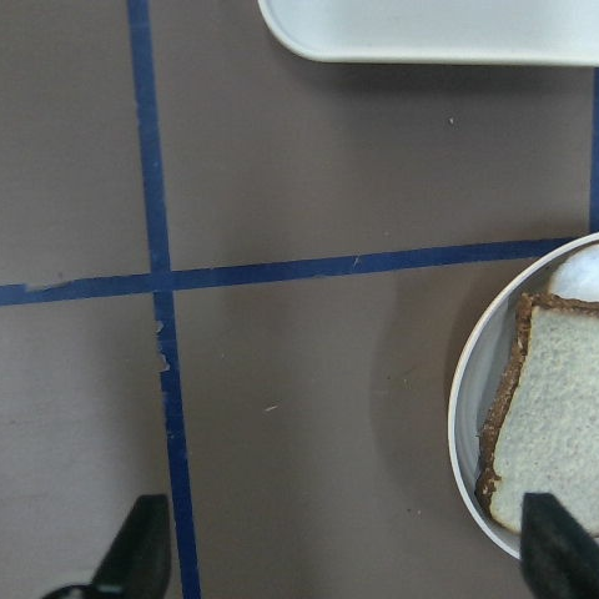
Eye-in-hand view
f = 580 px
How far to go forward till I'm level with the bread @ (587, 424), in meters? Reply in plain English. Measured along the approach axis, the fingertips are short of the bread @ (587, 424) by 0.142 meters.
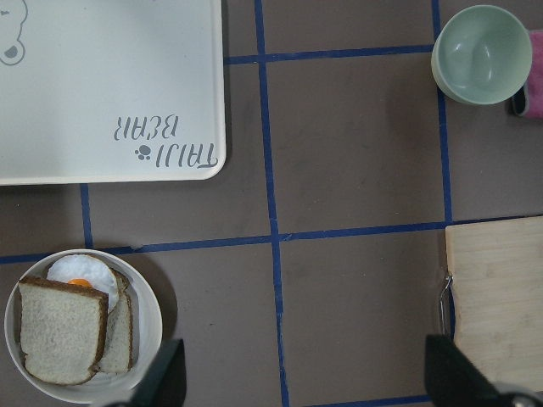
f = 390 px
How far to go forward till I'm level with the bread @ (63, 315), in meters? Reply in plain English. Measured along the approach axis, the fingertips are short of the bread @ (63, 315) by 0.312 meters.
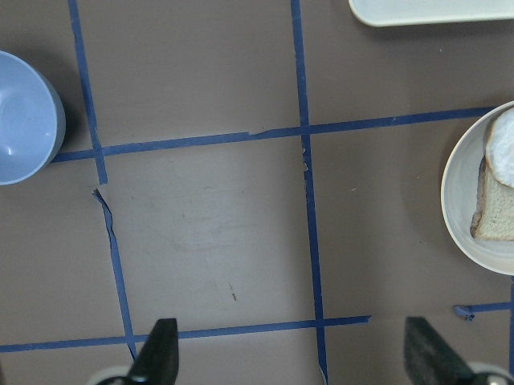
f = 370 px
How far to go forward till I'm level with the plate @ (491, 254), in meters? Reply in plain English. Measured along the approach axis, the fingertips are short of the plate @ (491, 254) by 0.274 meters.
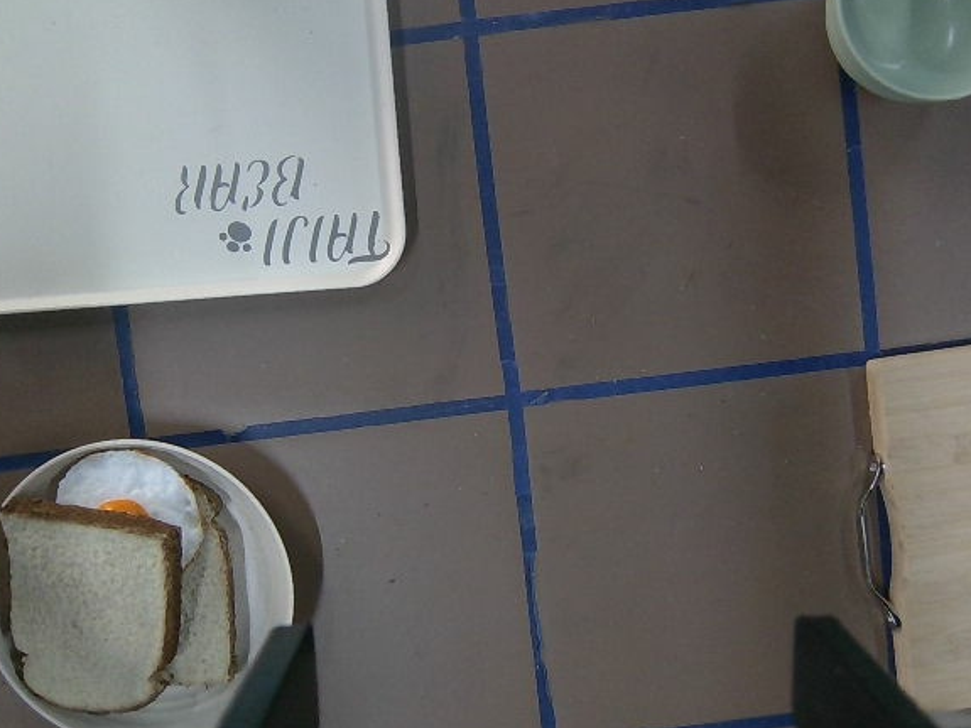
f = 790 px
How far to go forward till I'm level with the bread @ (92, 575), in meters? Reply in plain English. Measured along the approach axis, the fingertips are short of the bread @ (92, 575) by 0.305 meters.
